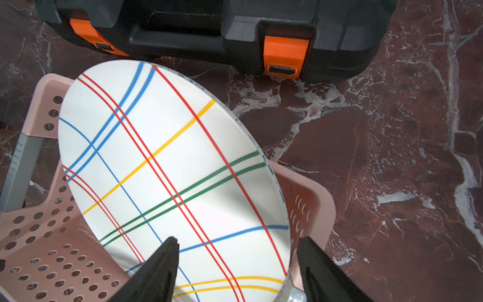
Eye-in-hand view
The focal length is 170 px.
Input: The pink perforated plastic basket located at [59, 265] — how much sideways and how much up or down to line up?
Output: left: 21.8 centimetres, then down: 12.4 centimetres
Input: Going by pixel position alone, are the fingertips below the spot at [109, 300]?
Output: no
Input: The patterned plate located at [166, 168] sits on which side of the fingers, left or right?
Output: left
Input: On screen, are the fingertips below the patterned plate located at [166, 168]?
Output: yes
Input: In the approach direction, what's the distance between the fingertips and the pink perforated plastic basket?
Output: 6.1 centimetres
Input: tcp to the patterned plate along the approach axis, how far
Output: 4.9 centimetres
